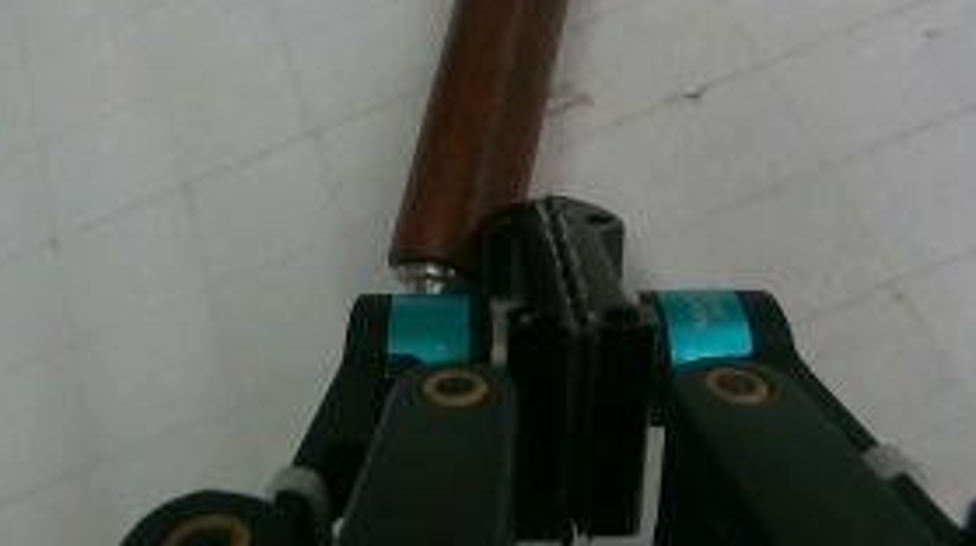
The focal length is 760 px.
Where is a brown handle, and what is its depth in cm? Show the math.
Position in the image: (491, 85)
Endpoints: (448, 30), (553, 57)
Apparent span = √((553 − 448)² + (57 − 30)²) = 108 px
Physical span ≈ 1.4 cm
Depth = focal length × physical span / apparent span = 760 × 1.4 / 108 = 9.9 cm
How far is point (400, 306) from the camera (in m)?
0.081
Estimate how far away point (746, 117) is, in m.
0.117
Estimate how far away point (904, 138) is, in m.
0.112
